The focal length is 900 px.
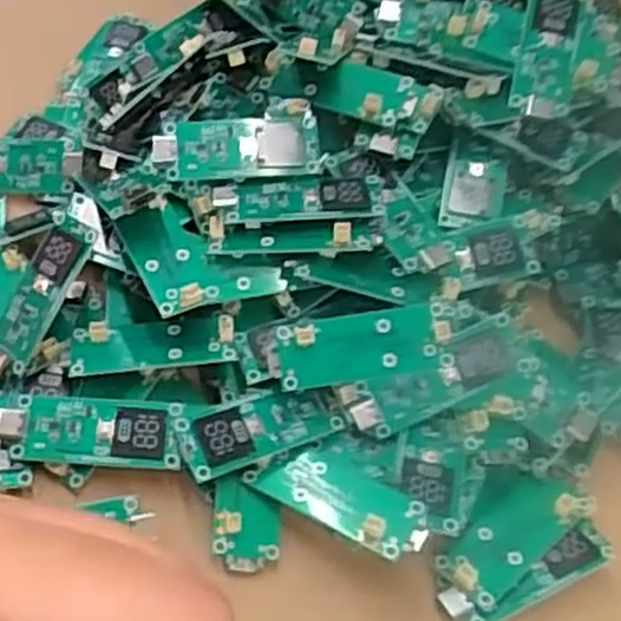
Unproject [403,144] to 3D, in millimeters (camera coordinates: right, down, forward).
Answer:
(29, -53, 287)

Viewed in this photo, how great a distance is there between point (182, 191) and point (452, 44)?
103mm

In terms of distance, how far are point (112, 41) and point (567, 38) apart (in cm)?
16.8

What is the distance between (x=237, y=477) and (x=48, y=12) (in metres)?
0.223

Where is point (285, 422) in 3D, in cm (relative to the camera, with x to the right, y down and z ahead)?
(-0.8, 3.2, 26.0)

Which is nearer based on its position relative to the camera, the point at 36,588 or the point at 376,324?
the point at 36,588

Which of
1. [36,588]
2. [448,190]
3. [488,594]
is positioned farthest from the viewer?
[448,190]

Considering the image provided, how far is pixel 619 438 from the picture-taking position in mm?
288

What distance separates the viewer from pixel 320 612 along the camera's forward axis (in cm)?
24.7

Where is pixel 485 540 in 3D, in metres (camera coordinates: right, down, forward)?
(0.048, 0.064, 0.261)

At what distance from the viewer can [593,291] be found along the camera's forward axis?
12.55 inches

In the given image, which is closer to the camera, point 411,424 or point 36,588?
point 36,588

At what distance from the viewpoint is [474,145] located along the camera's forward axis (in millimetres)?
300

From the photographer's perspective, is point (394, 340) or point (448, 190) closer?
point (394, 340)

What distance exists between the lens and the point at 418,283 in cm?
27.2

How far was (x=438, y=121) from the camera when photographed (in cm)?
29.7

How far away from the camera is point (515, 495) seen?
0.897ft

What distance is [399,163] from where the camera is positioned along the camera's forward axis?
29.0cm

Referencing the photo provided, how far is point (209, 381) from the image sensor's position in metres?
0.273

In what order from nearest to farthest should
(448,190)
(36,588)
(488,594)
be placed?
(36,588) → (488,594) → (448,190)

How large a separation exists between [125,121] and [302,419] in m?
0.121
